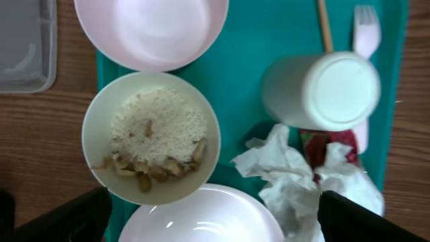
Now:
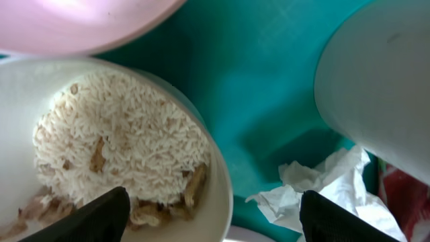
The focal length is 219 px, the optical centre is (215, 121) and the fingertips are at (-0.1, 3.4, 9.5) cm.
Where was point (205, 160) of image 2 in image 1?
[205, 135]
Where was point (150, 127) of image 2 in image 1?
[177, 115]
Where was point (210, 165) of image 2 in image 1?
[207, 138]
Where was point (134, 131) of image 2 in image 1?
[168, 116]
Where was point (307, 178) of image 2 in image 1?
[260, 144]
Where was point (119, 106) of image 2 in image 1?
[161, 104]
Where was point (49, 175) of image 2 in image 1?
[118, 142]
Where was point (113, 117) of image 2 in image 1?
[158, 110]
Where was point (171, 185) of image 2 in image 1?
[186, 148]
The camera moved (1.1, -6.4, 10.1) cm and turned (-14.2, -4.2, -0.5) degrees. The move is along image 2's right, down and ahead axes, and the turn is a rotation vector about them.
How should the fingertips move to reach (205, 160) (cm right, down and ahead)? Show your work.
Same point in image 1: (205, 135)
Lens distortion: small
Corrected for the turn = (205, 135) rotated by (14.2, 4.2, 0.5) degrees = (221, 80)
Parallax in y = 80 - 160 = -80 px
Pixels from centre = 80 - 121 = -41 px
Depth = (focal length * move down - pixels from centre * move ahead) / parallax = (219 * (-6.4) - (-41) * 10.1) / (-80) = (-1401.6 - (-414.1)) / (-80) = -987.5 / (-80) = 12.3 cm
Right of the camera = (x - centre x) * depth / focal length = (205 - 215) * 12.3 / 219 = -0.6 cm
Down from the camera = (y - centre y) * depth / focal length = (160 - 121) * 12.3 / 219 = 2.2 cm
From the fingertips = (right, down, depth) - fingertips = (-0.6, 2.2, 12.3) - (-0.1, 3.4, 9.5) = (-0.5, -1.2, 2.8) cm
Would the fingertips close on that exact spot? no
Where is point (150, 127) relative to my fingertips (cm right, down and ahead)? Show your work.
Same point in image 1: (177, 115)
Lens distortion: small
Corrected for the turn = (177, 115) rotated by (14.2, 4.2, 0.5) degrees = (193, 59)
Parallax in y = 59 - 127 = -68 px
Pixels from centre = 59 - 121 = -62 px
Depth = (focal length * move down - pixels from centre * move ahead) / parallax = (219 * (-6.4) - (-62) * 10.1) / (-68) = (-1401.6 - (-626.2)) / (-68) = -775.4 / (-68) = 11.4 cm
Right of the camera = (x - centre x) * depth / focal length = (150 - 215) * 11.4 / 219 = -3.4 cm
Down from the camera = (y - centre y) * depth / focal length = (127 - 121) * 11.4 / 219 = 0.3 cm
From the fingertips = (right, down, depth) - fingertips = (-3.4, 0.3, 11.4) - (-0.1, 3.4, 9.5) = (-3.3, -3.1, 1.9) cm
Would the fingertips close on that exact spot? no
